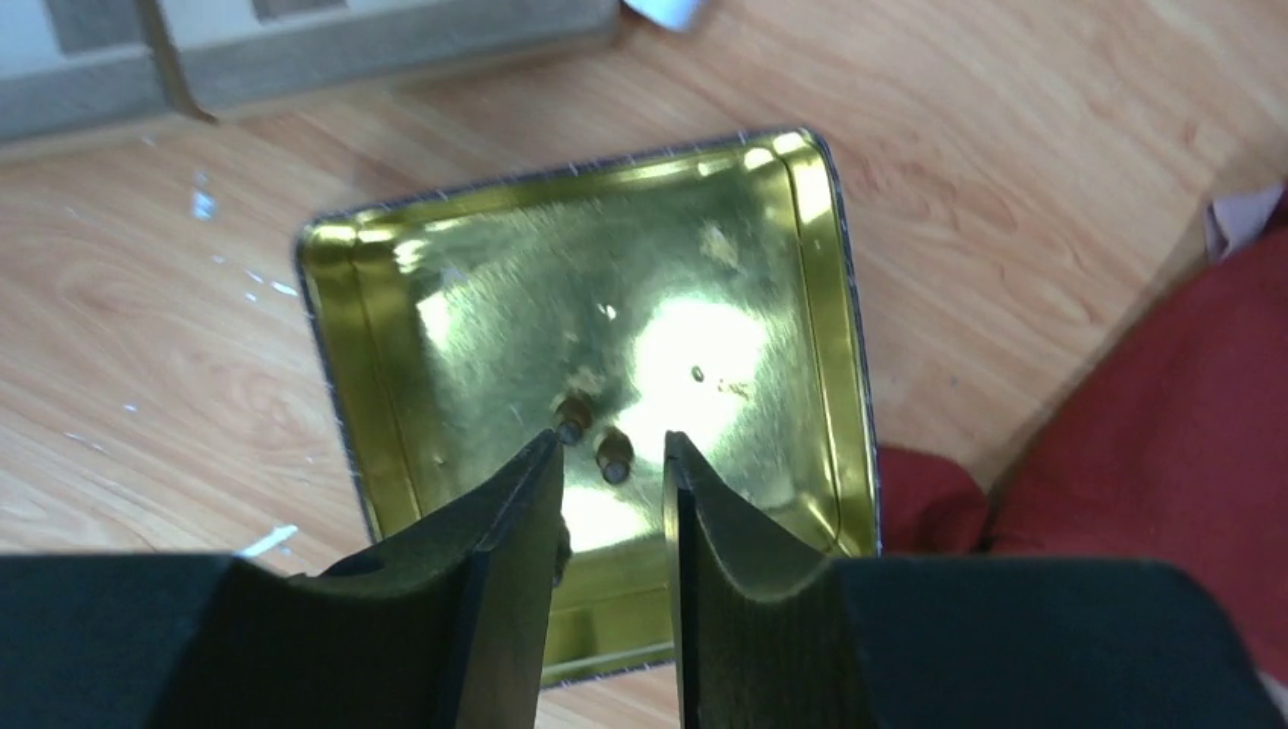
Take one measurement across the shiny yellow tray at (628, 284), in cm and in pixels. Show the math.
True size ≈ 17.1 cm
Opposite edges: (557, 170), (655, 660)
Size in pixels = √((655 - 557)² + (660 - 170)²) = 500 px
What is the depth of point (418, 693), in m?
0.06
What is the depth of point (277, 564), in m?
0.27
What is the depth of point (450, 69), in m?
0.22
